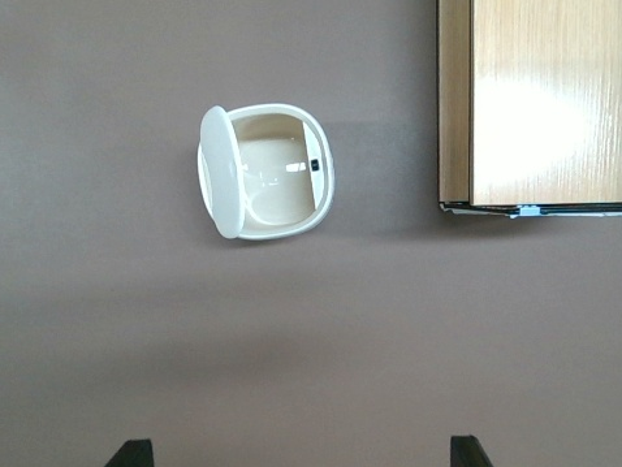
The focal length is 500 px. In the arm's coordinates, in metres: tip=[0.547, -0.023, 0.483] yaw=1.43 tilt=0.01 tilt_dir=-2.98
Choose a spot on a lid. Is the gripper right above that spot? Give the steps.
Lid: pixel (219, 143)
Going straight down, the gripper lands at: (334, 256)
Offset right in the image ≈ -0.097 m
Offset up in the image ≈ 0.124 m
Image right, in the arm's axes = (cos(yaw), sin(yaw)) = (cos(1.43), sin(1.43)) = (0.140, 0.990)
Image up, in the arm's axes = (-sin(yaw), cos(yaw)) = (-0.990, 0.140)
Move = offset right × image right + offset up × image up = -0.097 × (0.140, 0.990) + 0.124 × (-0.990, 0.140) = (-0.136, -0.079) m
Goal = tip + move = (0.547, -0.023) + (-0.136, -0.079) = (0.411, -0.102) m
Distance to move = √((-0.136)² + (-0.079)²) = 0.157 m
Lined up (within 0.02 m)? 0.157 ≥ 0.02, so no
